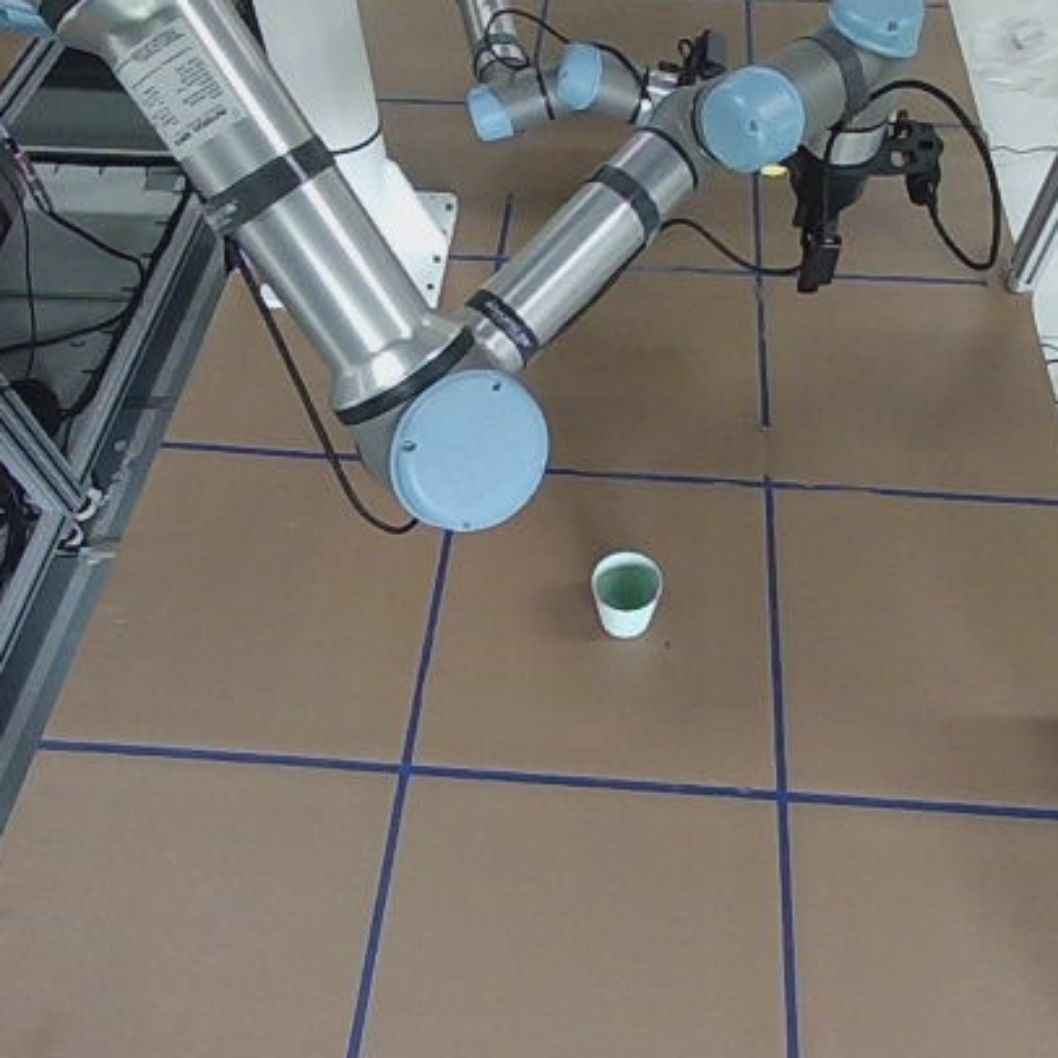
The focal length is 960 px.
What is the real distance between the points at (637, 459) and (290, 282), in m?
0.684
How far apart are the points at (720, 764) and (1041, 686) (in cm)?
37.8
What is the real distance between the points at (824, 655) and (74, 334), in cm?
208.7
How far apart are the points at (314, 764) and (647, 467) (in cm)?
54.3
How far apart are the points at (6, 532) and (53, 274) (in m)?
0.825
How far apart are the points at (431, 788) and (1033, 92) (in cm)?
179.1
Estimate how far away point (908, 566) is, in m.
1.170
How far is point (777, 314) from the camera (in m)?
1.405
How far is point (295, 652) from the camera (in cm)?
110.1
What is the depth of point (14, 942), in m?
0.929
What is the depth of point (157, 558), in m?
1.171
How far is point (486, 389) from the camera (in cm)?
65.9
